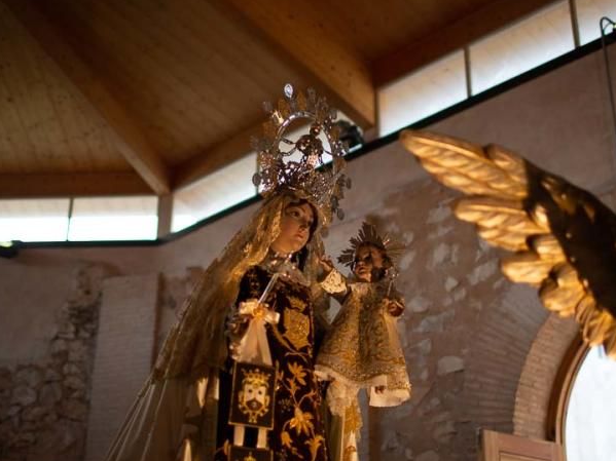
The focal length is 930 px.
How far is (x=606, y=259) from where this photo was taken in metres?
2.60

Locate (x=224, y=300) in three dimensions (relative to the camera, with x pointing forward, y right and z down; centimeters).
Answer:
(407, -36, 31)

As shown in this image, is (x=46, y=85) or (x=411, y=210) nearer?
(x=411, y=210)

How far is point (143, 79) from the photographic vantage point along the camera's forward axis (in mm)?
8475

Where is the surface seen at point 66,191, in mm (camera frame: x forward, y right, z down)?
(9429, -2453, -396)

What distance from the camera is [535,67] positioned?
6.68 m

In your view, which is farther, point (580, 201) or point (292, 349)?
point (292, 349)

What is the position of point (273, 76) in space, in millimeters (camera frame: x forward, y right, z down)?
(8118, -305, -1342)

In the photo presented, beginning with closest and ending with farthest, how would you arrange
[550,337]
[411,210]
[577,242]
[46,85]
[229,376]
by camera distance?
1. [577,242]
2. [229,376]
3. [550,337]
4. [411,210]
5. [46,85]

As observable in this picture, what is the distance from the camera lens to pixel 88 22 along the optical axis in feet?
26.3

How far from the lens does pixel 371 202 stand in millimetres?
7256

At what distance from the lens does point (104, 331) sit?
8.42 m

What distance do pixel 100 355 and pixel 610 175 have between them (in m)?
4.74

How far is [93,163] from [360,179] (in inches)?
129

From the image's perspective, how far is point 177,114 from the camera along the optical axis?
28.9 ft

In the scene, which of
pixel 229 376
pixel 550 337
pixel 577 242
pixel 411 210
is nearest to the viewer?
pixel 577 242

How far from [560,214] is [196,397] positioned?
1.87 metres

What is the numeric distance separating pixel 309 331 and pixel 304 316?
2.7 inches

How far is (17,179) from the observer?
9.58m

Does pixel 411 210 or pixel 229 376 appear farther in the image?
pixel 411 210

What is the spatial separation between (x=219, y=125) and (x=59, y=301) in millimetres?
2225

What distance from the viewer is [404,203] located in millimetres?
7010

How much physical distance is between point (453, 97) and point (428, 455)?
9.49ft
